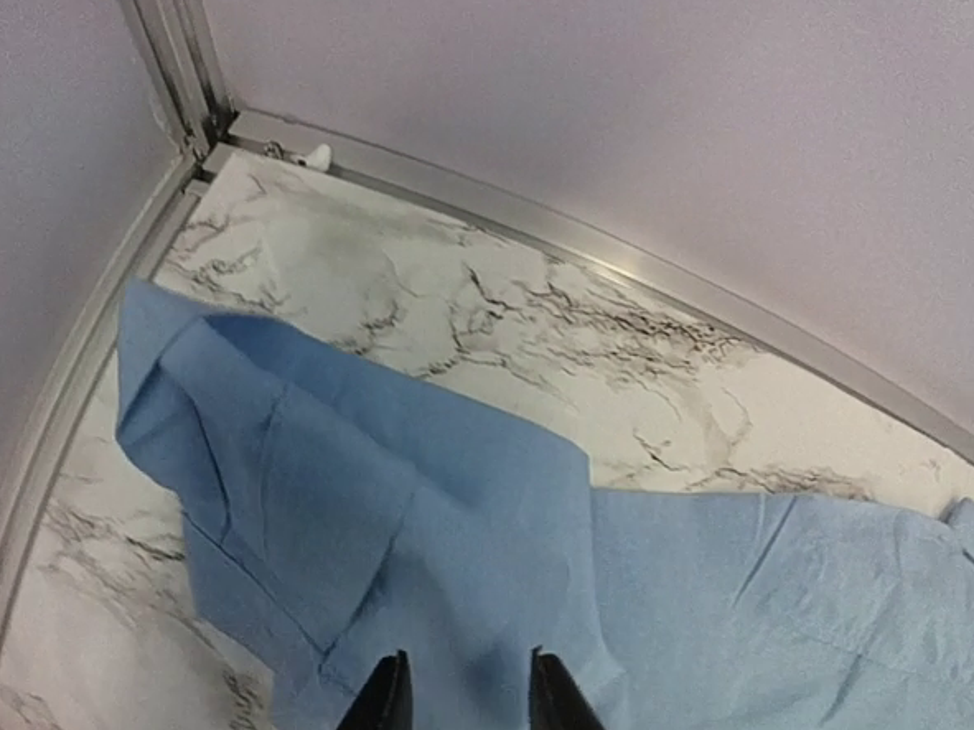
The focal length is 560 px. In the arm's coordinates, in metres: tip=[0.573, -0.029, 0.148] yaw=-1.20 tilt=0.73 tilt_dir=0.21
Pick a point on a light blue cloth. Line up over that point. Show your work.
Light blue cloth: at (373, 513)
Where the gripper would land: (436, 624)
Error right in the picture ≈ -0.021 m
Error up in the picture ≈ 0.038 m
Picture right, in the arm's axes = (cos(yaw), sin(yaw)) = (cos(-1.20), sin(-1.20)) = (0.362, -0.932)
Picture up, in the arm's axes = (-sin(yaw), cos(yaw)) = (0.932, 0.362)
Move = error right × picture right + error up × picture up = -0.021 × (0.362, -0.932) + 0.038 × (0.932, 0.362) = (0.028, 0.033) m
New position = tip + move = (0.573, -0.029) + (0.028, 0.033) = (0.601, 0.004) m
Distance to move = √(0.028² + 0.033²) = 0.043 m
Lined up to begin with (within 0.02 m)? 0.043 ≥ 0.02, so no
